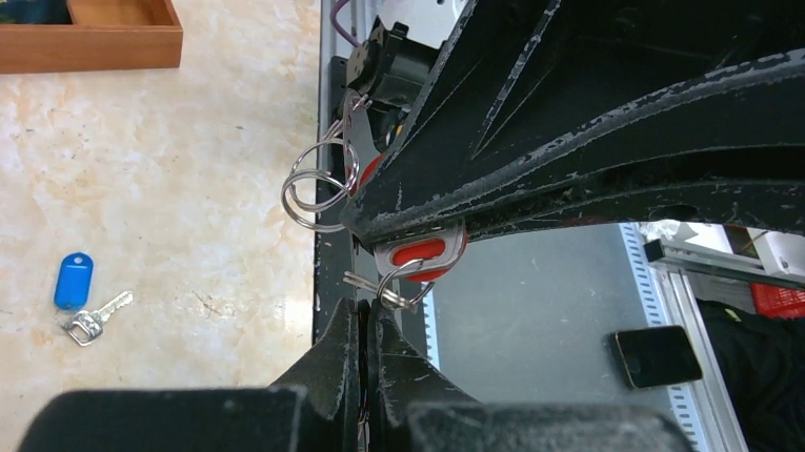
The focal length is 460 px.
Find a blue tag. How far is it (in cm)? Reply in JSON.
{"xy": [75, 273], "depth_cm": 35.1}
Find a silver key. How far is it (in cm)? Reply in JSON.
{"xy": [87, 321], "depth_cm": 34.5}
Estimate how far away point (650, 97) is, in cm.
8.4
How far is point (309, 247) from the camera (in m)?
0.453
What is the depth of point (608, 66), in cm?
10.6
